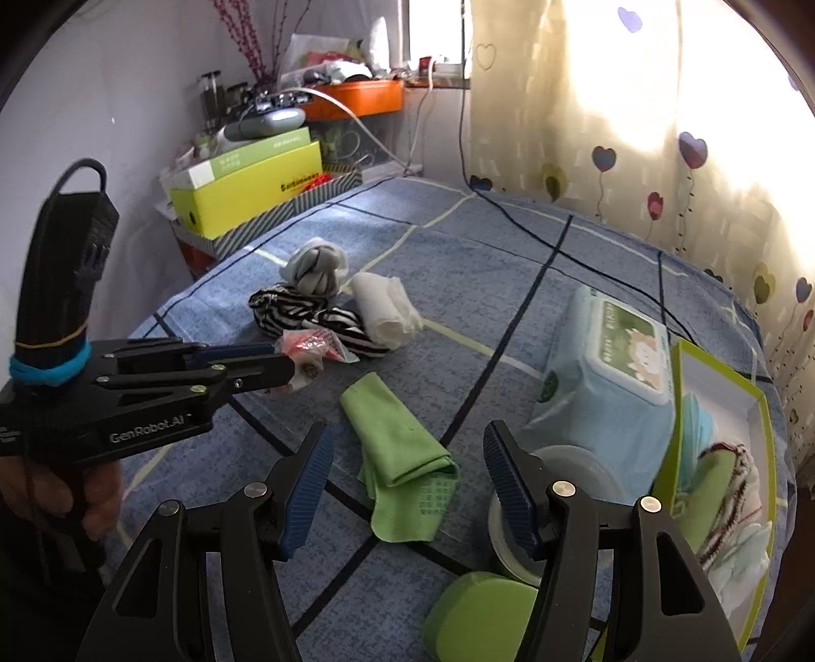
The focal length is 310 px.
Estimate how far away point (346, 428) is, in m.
0.209
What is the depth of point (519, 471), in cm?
8.2
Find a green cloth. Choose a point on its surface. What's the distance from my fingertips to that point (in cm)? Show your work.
Where the fingertips would meet: pixel (409, 432), depth ≈ 12.9 cm
Green cloth: pixel (408, 472), depth ≈ 17.2 cm
Forward = object depth - fingertip depth = 17.2 - 12.9 = 4.3 cm
Right of the fingertips ≈ 0.0 cm
Down from the fingertips ≈ 3.7 cm
Distance = sqrt(forward^2 + right^2 + down^2) = sqrt(4.3^2 + 0.0^2 + 3.7^2) = 5.7 cm
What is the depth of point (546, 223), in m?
0.420
